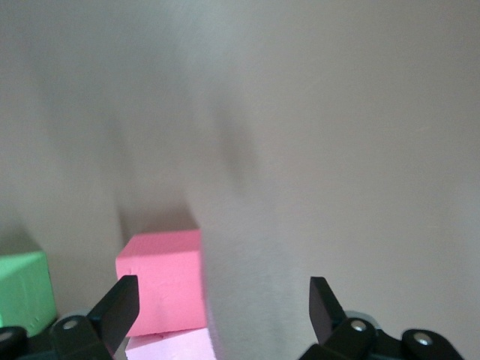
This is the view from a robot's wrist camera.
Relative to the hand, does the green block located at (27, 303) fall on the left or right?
left
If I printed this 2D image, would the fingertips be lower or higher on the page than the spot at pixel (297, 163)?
lower
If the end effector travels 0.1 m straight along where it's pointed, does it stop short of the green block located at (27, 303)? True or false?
false
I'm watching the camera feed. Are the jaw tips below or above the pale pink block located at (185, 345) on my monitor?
above
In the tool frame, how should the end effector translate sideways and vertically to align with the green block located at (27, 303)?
0.157 m to the left and 0.036 m down
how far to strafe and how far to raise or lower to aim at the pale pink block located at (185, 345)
0.028 m to the left and 0.050 m down
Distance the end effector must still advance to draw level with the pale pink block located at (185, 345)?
about 0.027 m
